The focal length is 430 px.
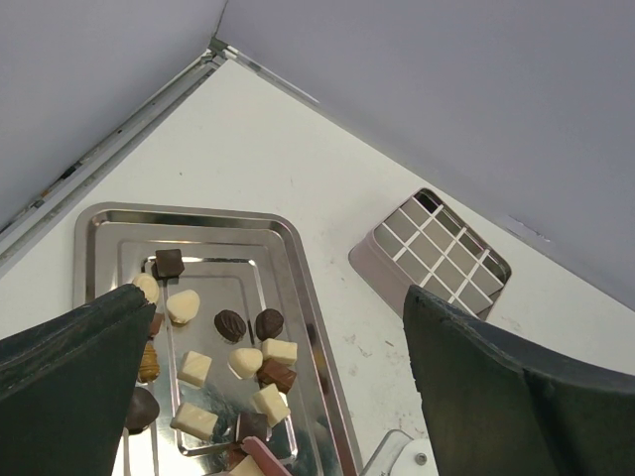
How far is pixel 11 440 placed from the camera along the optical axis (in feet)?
0.238

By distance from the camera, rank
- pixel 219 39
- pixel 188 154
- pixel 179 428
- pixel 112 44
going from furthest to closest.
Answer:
pixel 219 39, pixel 188 154, pixel 112 44, pixel 179 428

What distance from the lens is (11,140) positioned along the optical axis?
1.215 ft

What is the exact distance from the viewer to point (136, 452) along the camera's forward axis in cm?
34.3

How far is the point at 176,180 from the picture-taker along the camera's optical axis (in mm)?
522

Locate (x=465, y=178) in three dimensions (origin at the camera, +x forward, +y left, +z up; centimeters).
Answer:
(79.7, -26.6, 10.8)

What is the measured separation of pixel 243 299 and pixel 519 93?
523 mm

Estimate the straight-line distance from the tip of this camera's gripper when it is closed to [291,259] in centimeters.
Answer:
38.2

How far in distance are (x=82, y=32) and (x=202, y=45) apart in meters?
0.366

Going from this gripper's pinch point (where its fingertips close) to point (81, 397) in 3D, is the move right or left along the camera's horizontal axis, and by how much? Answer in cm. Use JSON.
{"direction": "left", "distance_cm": 4.1}

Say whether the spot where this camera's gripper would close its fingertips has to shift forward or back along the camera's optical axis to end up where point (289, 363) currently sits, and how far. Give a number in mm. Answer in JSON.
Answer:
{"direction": "forward", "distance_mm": 296}

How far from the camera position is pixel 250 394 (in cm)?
41.5

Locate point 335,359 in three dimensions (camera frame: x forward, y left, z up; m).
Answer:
(0.485, -0.020, -0.137)

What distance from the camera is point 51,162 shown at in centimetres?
45.7

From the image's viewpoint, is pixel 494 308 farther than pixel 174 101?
Yes

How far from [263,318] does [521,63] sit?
0.526m

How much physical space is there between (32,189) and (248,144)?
11.25 inches

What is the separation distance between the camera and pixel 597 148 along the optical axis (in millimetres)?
696

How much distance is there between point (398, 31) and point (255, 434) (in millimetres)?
594

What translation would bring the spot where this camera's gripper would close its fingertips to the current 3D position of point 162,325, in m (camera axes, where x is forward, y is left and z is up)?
(0.263, 0.137, -0.068)

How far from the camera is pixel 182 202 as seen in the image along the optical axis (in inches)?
20.00

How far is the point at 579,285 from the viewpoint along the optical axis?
0.816 meters

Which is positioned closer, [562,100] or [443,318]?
[443,318]

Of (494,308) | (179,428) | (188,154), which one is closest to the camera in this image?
(179,428)

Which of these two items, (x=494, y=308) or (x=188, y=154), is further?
(x=494, y=308)

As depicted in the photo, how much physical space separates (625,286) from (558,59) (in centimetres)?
48.0

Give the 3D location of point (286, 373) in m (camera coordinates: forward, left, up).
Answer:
(0.428, 0.032, -0.136)
